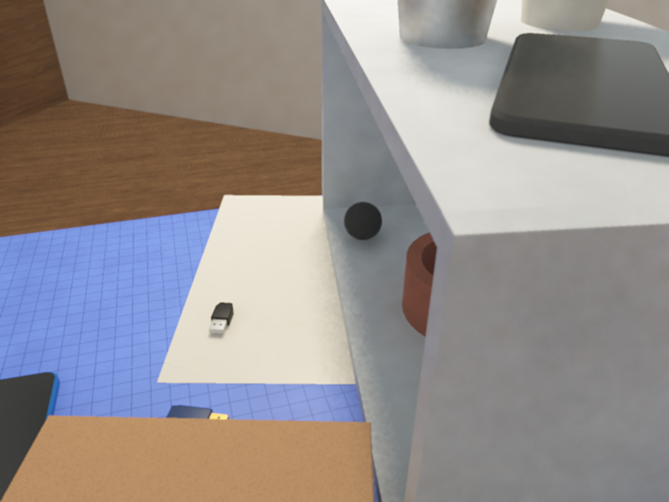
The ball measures 36 mm across.
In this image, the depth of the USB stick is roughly 459 mm.
